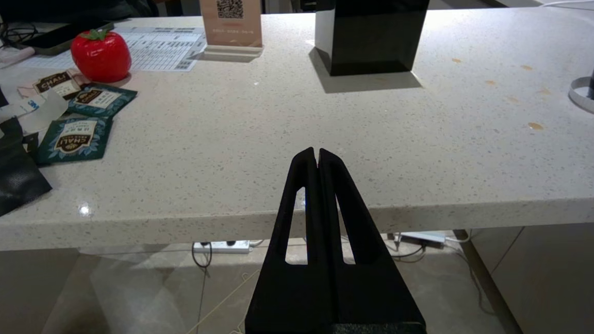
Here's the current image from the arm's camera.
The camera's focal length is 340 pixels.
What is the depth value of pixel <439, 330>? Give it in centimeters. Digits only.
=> 108
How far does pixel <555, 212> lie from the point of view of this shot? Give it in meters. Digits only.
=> 0.34
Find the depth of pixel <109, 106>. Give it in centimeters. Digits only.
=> 44
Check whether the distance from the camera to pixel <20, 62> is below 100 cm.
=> Yes.
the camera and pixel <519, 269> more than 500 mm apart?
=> Yes.
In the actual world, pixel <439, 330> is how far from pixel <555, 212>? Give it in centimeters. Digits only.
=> 91
